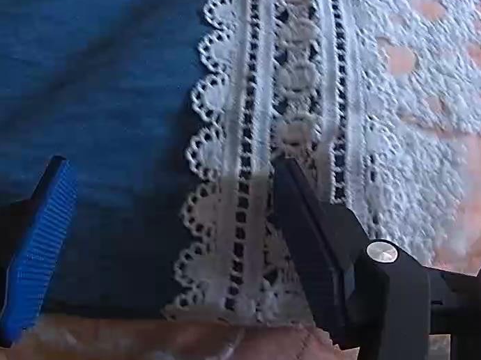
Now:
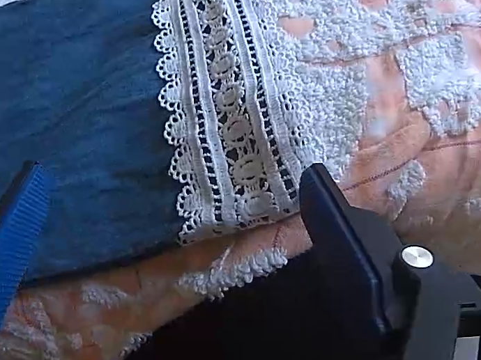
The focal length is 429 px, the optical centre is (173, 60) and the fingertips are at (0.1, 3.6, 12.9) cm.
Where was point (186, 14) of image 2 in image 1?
out of view
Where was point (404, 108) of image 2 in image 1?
out of view
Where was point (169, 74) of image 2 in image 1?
[215, 62]
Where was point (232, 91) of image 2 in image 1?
[301, 125]
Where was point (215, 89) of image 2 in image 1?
[276, 111]
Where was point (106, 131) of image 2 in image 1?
[107, 118]
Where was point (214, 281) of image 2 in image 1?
out of view
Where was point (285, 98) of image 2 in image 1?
[373, 162]
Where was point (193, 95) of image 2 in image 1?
[244, 110]
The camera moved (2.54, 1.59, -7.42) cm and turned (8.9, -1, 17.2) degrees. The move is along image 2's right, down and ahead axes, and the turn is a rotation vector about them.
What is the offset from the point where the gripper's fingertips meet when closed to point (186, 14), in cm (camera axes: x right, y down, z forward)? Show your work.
Match in image 1: out of view, so can't triangulate
Depth ~ 24.3 cm
Right of the camera = (x - centre x) * depth / focal length = (186 - 173) * 24.3 / 429 = 0.7 cm
Down from the camera = (y - centre y) * depth / focal length = (14 - 60) * 24.3 / 429 = -2.6 cm
Offset = (right, down, depth) - fingertips = (0.7, -2.6, 24.3) - (0.1, 3.6, 12.9) = (0.6, -6.2, 11.4) cm
If I closed now, would that point be between the fingertips? no
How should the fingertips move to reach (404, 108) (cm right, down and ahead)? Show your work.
Match in image 1: out of view, so can't triangulate
Depth ~ 18.2 cm
Right of the camera ~ 11.0 cm
Down from the camera ~ 2.3 cm
Offset = (right, down, depth) - fingertips = (11.0, 2.3, 18.2) - (0.1, 3.6, 12.9) = (10.9, -1.3, 5.3) cm
If I closed now, would that point be between the fingertips? no
